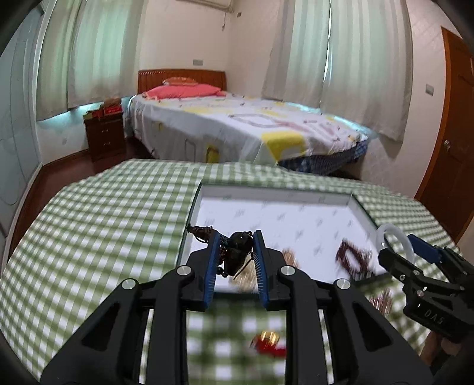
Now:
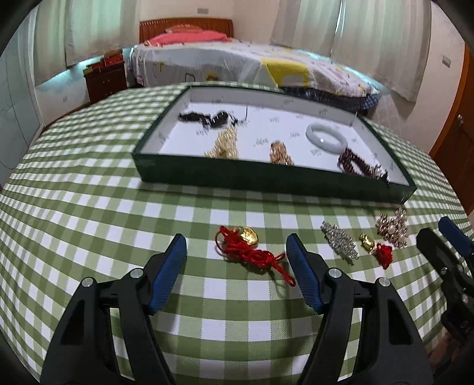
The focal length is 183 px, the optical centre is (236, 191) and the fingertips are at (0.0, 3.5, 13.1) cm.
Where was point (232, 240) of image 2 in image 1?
[262, 344]
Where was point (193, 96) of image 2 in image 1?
[204, 192]
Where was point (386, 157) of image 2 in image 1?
[377, 238]
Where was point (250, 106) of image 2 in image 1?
[257, 201]
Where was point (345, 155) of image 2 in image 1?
[342, 250]
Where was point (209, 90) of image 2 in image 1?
[220, 188]
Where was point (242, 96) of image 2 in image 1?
[250, 193]
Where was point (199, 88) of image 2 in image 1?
[210, 185]
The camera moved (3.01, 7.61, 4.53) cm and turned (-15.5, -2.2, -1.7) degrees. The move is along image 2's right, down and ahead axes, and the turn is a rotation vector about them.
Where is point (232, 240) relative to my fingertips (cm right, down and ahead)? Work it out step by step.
In image 1: (262, 344)
Lens distortion: too large to triangulate
Depth by eye ≈ 11.7 cm
Right of the camera = (x − centre x) × depth ÷ focal length = (232 − 236) × 11.7 ÷ 183 = -0.3 cm
Down from the camera = (y − centre y) × depth ÷ focal length = (240 − 191) × 11.7 ÷ 183 = 3.1 cm
From the fingertips = (right, down, depth) − fingertips = (-0.3, 3.1, 11.7) − (0.0, 3.5, 13.1) = (-0.3, -0.4, -1.4) cm
Would the fingertips close on that exact spot? yes
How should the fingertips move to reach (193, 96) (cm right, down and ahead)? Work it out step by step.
In image 1: (204, 192)
Lens distortion: too large to triangulate
Depth by eye ≈ 28.3 cm
Right of the camera ≈ -7.7 cm
Down from the camera ≈ -16.6 cm
From the fingertips = (right, down, depth) − fingertips = (-7.7, -16.6, 28.3) − (0.0, 3.5, 13.1) = (-7.7, -20.1, 15.2) cm
Would the fingertips close on that exact spot? no
